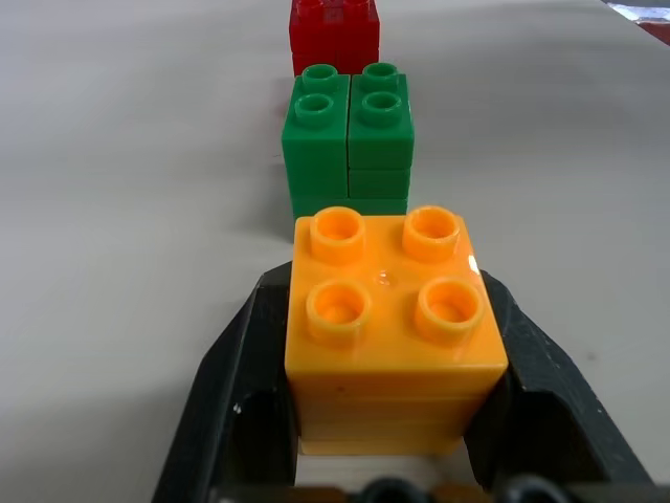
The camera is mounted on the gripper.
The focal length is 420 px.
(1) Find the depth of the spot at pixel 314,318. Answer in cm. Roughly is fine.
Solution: The depth is 6 centimetres.
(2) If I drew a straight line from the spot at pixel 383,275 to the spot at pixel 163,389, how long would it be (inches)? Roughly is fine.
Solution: Looks like 2 inches.
